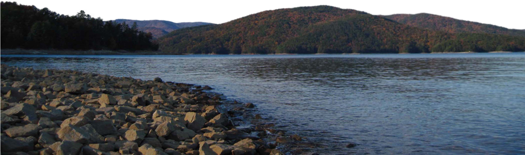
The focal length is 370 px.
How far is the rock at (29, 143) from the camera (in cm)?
602.3
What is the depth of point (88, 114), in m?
7.934
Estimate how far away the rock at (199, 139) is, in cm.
771.9
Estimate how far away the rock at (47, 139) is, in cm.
623.8
